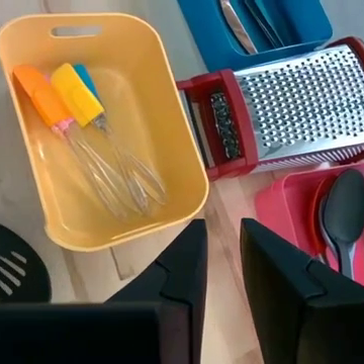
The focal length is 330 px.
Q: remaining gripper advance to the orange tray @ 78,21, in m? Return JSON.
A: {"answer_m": 0.231}
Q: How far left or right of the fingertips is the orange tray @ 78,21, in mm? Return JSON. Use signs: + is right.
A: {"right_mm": -119}
